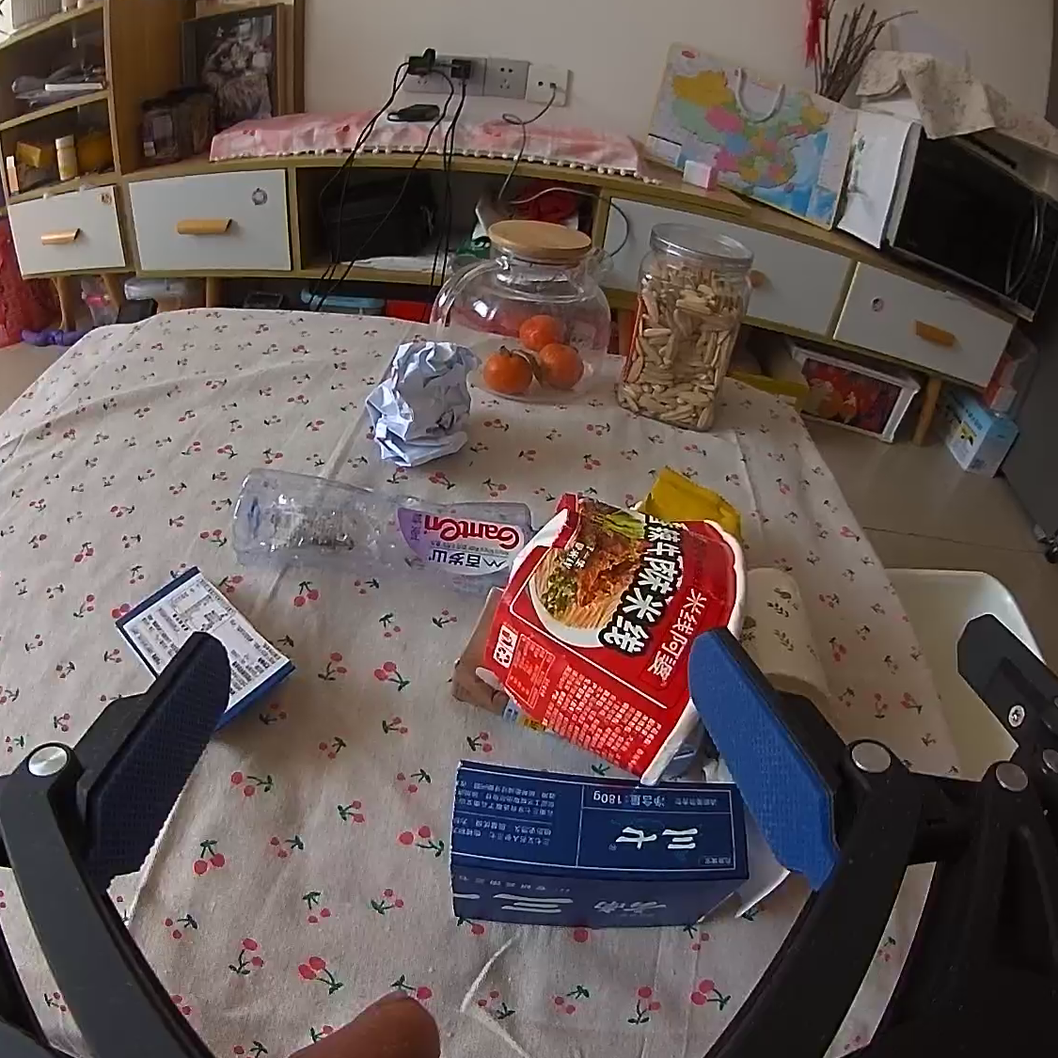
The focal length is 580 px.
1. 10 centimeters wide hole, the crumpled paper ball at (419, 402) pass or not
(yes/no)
yes
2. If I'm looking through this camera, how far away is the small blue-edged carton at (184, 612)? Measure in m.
0.268
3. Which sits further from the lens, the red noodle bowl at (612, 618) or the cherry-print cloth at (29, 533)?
cherry-print cloth
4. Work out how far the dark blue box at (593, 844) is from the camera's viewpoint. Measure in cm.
16.5
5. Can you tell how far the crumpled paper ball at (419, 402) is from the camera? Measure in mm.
373
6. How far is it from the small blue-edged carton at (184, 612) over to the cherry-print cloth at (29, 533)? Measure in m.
0.171
